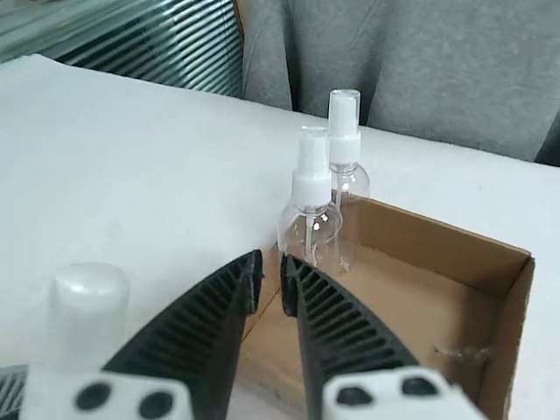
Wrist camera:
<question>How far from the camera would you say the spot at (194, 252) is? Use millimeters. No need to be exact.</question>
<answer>338</answer>
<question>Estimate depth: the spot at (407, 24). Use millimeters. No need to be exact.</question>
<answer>378</answer>
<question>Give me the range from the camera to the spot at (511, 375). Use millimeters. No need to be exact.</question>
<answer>202</answer>
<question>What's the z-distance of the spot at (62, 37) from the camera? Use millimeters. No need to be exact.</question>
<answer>710</answer>
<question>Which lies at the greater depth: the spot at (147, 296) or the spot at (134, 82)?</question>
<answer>spot at (134, 82)</answer>
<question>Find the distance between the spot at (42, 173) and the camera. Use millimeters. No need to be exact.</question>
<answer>424</answer>
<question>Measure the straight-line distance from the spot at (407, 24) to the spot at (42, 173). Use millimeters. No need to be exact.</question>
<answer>404</answer>
